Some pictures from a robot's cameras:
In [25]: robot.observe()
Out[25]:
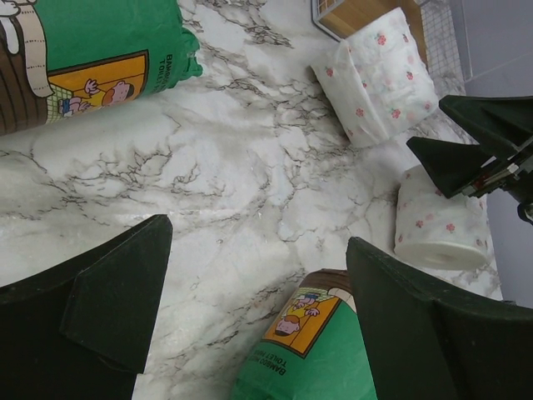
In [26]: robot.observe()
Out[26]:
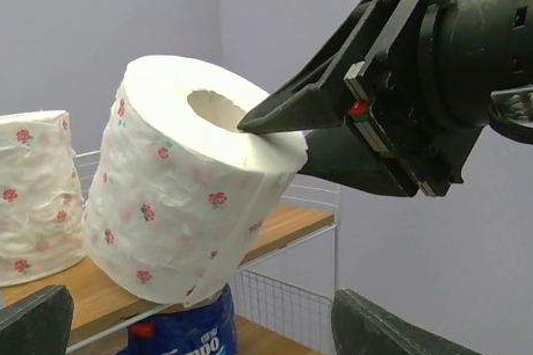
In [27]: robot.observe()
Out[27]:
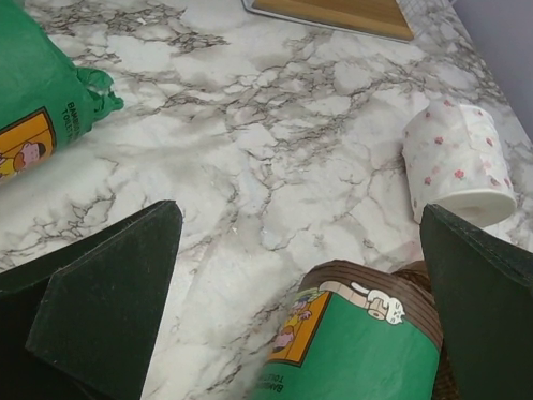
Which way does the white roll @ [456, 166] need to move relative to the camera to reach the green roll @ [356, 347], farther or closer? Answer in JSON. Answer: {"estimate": "closer"}
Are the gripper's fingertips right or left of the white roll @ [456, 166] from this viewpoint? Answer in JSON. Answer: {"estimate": "left"}
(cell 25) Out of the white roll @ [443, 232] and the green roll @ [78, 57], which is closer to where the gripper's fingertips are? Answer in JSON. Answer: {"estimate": "green roll"}
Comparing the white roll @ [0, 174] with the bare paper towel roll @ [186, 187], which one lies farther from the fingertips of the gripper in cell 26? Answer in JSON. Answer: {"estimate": "white roll"}
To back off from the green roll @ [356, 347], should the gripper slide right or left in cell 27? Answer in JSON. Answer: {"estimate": "left"}
